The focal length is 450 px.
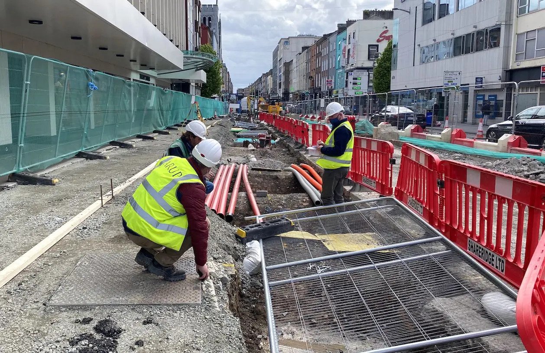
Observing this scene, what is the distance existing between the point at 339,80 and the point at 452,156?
62.4m

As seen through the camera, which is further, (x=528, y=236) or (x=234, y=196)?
(x=234, y=196)

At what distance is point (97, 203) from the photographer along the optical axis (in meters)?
6.11

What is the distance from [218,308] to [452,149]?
44.9 ft

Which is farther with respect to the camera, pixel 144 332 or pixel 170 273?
pixel 170 273

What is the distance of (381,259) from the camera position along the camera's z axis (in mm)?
5203

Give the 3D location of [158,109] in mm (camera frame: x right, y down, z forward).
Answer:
(-5003, -2933, 19531)

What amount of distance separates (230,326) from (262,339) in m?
0.83

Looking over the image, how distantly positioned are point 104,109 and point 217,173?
360cm

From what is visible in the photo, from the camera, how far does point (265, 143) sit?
20.3 m

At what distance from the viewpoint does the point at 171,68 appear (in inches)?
1211

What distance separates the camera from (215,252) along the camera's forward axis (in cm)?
515

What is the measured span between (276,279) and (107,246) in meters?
1.84

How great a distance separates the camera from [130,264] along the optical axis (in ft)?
13.5

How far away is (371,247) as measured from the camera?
5.40 m

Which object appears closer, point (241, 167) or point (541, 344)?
point (541, 344)

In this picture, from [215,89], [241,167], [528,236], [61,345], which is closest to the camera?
[61,345]

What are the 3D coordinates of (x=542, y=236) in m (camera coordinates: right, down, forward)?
(1.51, 0.34, 2.49)

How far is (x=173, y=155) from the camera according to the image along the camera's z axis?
5.39 metres

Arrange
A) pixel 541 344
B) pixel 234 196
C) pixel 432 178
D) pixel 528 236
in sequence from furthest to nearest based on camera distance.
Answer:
1. pixel 234 196
2. pixel 432 178
3. pixel 528 236
4. pixel 541 344

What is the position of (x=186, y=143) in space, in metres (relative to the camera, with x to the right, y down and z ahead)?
(-1.03, -0.40, 5.31)

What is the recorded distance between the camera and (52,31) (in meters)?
13.7

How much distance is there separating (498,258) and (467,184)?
0.95 metres
